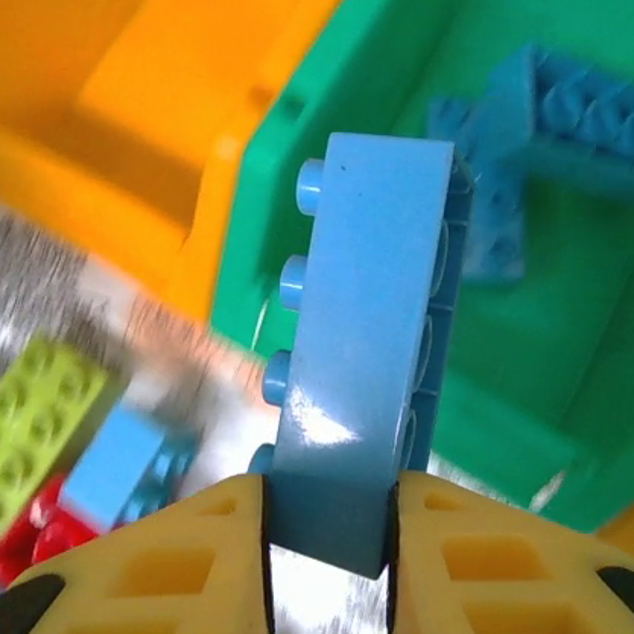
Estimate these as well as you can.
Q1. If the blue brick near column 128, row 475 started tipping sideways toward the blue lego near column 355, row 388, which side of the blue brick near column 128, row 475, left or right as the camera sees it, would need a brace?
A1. Right

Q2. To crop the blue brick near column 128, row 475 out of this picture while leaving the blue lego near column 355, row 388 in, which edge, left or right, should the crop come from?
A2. Left

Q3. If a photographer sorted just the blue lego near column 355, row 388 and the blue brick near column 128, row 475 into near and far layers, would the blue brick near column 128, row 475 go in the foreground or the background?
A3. The background

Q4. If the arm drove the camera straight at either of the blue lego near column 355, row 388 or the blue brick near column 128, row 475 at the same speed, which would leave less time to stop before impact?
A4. The blue lego

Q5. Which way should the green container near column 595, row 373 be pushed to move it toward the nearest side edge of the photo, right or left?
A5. Right

